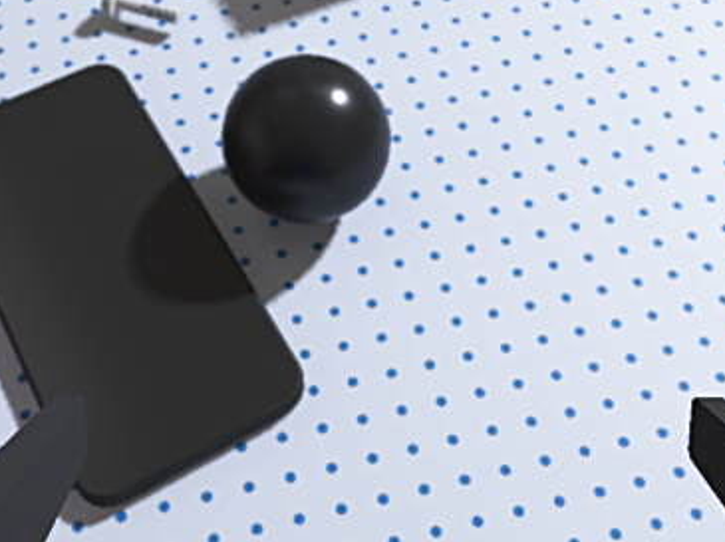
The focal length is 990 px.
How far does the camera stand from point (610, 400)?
317mm

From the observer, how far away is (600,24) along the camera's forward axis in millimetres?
392

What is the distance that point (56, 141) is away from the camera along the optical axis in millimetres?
350

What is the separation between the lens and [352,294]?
33.2cm

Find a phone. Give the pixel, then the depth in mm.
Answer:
(114, 278), 324 mm

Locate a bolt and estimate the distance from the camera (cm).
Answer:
[122,2], 38.1 cm

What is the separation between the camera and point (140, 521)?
0.968 ft

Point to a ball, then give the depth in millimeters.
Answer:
[306, 139], 300 millimeters

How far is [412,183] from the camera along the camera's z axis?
0.354m

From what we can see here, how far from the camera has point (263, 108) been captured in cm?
30.2
